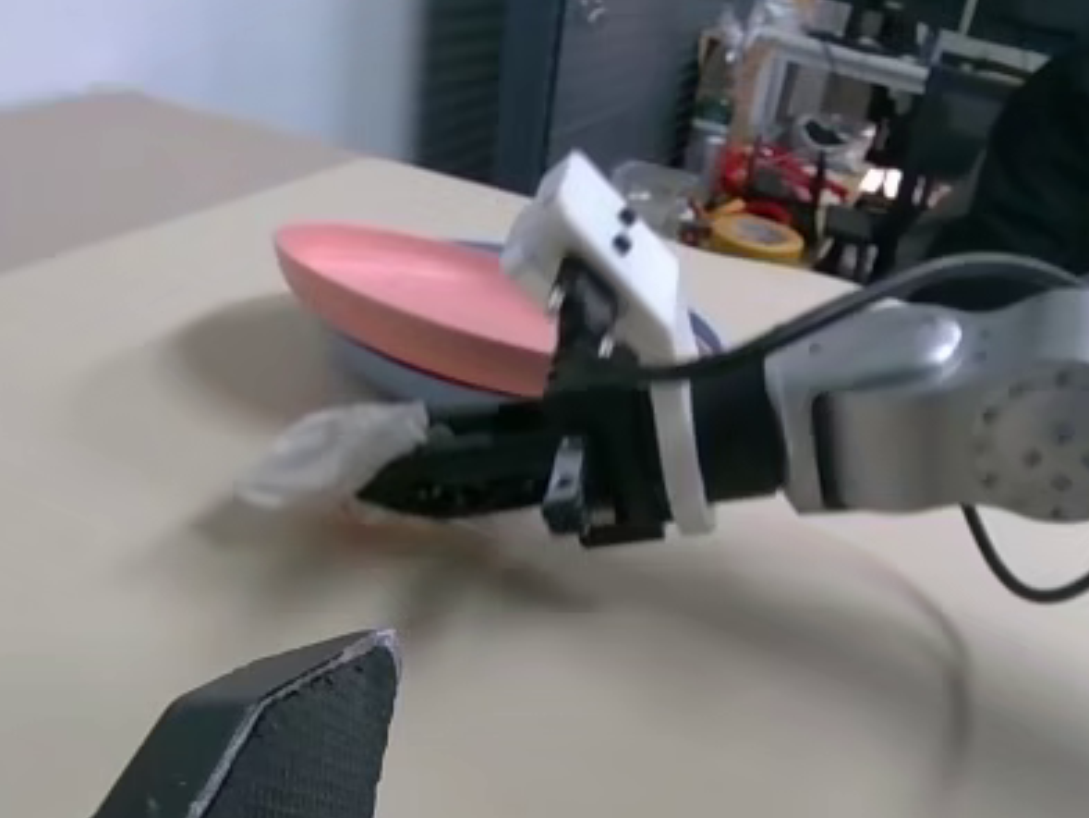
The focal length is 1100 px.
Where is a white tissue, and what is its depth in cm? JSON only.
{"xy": [328, 456], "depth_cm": 33.6}
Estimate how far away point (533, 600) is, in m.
0.35
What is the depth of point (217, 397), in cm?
42.6
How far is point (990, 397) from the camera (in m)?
0.30
